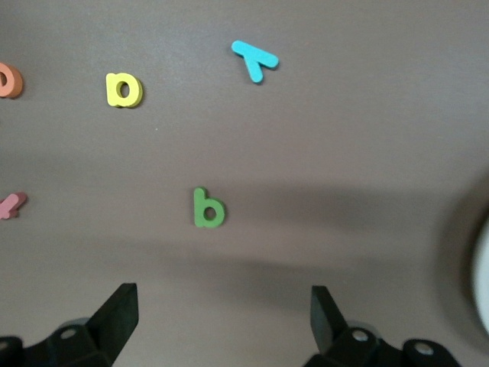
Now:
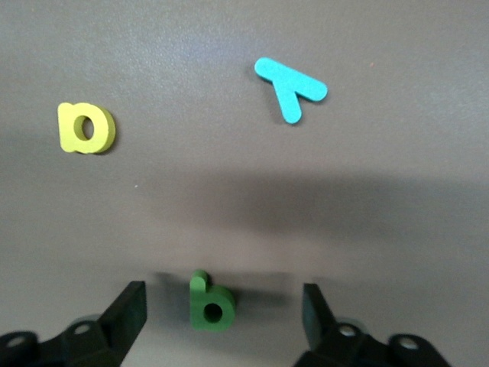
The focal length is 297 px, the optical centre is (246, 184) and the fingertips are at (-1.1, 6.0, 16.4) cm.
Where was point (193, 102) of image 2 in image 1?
[193, 71]
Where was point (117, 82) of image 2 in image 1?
[143, 59]
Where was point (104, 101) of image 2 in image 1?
[135, 72]
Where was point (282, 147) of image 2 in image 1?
[252, 100]
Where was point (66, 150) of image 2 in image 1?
[111, 104]
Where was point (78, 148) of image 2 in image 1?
[118, 103]
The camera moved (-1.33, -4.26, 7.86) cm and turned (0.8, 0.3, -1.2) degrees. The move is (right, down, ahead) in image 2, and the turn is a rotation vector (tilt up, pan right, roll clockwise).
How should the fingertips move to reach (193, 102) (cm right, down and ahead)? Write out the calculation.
Match in image 1: (193, 71)
Lens distortion: small
Corrected for the turn = (193, 71) rotated by (-0.8, -0.3, 1.2) degrees = (194, 75)
Disparity in y = 75 - 102 = -27 px
Pixels from centre = 75 - 184 = -109 px
Depth = (focal length · move down - pixels from centre · move ahead) / disparity = (297 · (-4.26) - (-109) · 7.86) / (-27) = (-1265.22 - (-856.74)) / (-27) = -408.48 / (-27) = 15.1 cm
Right of the camera = (x - centre x) · depth / focal length = (193 - 246) · 15.1 / 297 = -2.7 cm
Down from the camera = (y - centre y) · depth / focal length = (102 - 184) · 15.1 / 297 = -4.2 cm
Offset = (right, down, depth) - fingertips = (-2.7, -4.2, 15.1) - (-1.1, 6.0, 16.4) = (-1.6, -10.2, -1.3) cm
Would closing now pinch that exact spot? no
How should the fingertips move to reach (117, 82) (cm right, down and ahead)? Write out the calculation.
Match in image 1: (143, 59)
Lens distortion: small
Corrected for the turn = (143, 59) rotated by (-0.8, -0.3, 1.2) degrees = (144, 62)
Disparity in x = 144 - 117 = 27 px
Pixels from centre = 144 - 246 = -102 px
Depth = (focal length · move right - pixels from centre · move ahead) / disparity = (297 · (-1.33) - (-102) · 7.86) / 27 = (-395.01 - (-801.72)) / 27 = 406.71 / 27 = 15.1 cm
Right of the camera = (x - centre x) · depth / focal length = (117 - 246) · 15.1 / 297 = -6.6 cm
Down from the camera = (y - centre y) · depth / focal length = (82 - 184) · 15.1 / 297 = -5.2 cm
Offset = (right, down, depth) - fingertips = (-6.6, -5.2, 15.1) - (-1.1, 6.0, 16.4) = (-5.5, -11.2, -1.3) cm
Would closing now pinch that exact spot? no
